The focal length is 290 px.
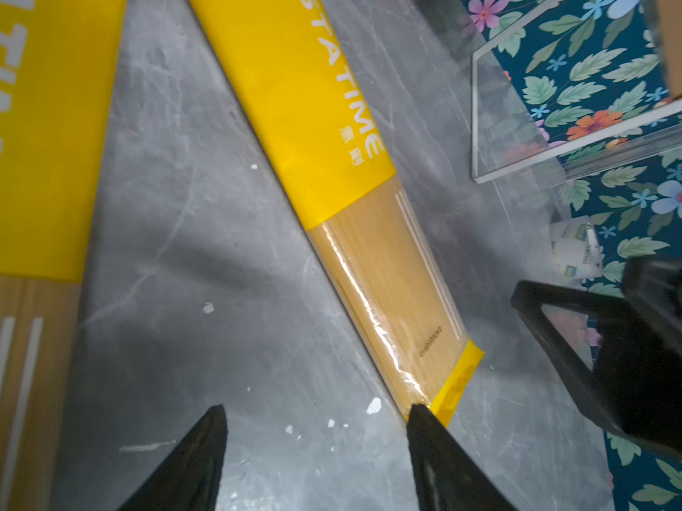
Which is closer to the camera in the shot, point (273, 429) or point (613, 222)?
point (273, 429)

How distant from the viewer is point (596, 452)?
1.675 feet

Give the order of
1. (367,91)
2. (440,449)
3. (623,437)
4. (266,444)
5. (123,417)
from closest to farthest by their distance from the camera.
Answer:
(440,449) → (123,417) → (266,444) → (623,437) → (367,91)

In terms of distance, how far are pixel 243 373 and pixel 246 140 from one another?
0.370 ft

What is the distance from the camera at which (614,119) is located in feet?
2.115

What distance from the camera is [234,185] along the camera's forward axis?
0.143 m

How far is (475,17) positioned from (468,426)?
0.568m

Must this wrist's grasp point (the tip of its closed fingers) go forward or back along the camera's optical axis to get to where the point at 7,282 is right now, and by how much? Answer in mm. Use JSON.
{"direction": "back", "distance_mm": 24}

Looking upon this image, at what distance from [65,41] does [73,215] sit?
53mm

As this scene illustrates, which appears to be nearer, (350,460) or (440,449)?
(440,449)

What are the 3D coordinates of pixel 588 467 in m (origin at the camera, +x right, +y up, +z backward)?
(0.377, -0.304, -0.463)

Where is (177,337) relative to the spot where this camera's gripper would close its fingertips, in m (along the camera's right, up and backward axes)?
(-0.060, 0.020, -0.020)

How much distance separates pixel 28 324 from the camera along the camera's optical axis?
72mm

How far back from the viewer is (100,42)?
0.096 meters

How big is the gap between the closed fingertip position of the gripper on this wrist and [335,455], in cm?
8.1

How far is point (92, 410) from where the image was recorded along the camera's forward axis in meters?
0.092

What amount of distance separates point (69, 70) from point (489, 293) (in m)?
0.358

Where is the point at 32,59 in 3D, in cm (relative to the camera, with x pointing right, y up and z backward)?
(-9.2, 5.5, -7.9)

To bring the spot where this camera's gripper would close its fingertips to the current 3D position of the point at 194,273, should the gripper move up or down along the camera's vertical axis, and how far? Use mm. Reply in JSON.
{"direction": "up", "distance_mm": 44}

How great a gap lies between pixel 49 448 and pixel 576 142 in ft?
1.289

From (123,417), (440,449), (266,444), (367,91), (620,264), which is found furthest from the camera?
(620,264)

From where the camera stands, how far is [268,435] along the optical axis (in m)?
0.132

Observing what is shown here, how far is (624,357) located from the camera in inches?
6.42

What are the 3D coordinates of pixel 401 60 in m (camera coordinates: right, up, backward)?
(0.057, 0.176, -0.283)

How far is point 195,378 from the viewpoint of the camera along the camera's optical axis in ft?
0.377

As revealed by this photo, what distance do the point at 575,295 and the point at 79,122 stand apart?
0.235 metres

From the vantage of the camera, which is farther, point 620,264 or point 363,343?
point 620,264
